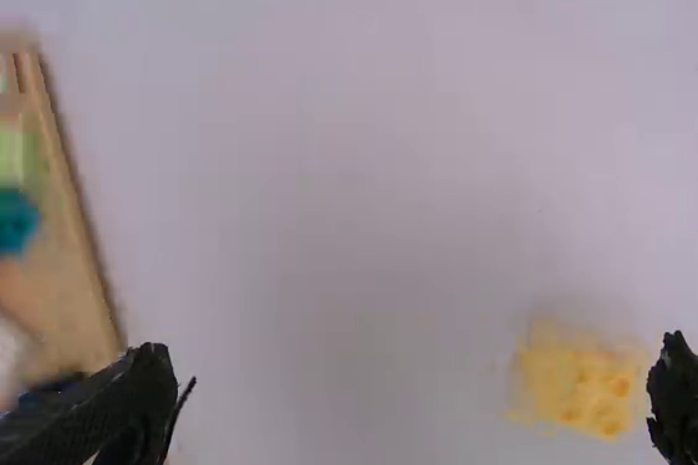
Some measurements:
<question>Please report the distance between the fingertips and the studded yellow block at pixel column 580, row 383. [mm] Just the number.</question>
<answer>132</answer>
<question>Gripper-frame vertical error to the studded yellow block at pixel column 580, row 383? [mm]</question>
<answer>83 down</answer>
